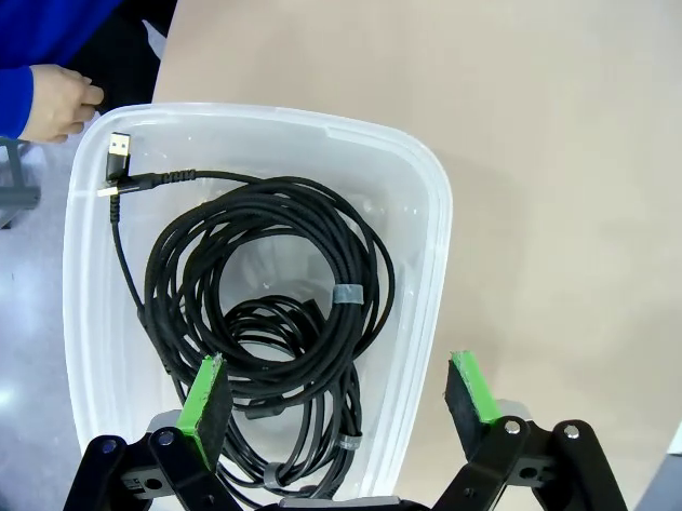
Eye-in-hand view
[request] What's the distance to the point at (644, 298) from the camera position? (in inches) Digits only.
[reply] 11.1
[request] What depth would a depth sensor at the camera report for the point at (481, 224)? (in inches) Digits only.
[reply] 11.3
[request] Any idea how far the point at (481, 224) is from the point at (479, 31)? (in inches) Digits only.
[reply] 6.1
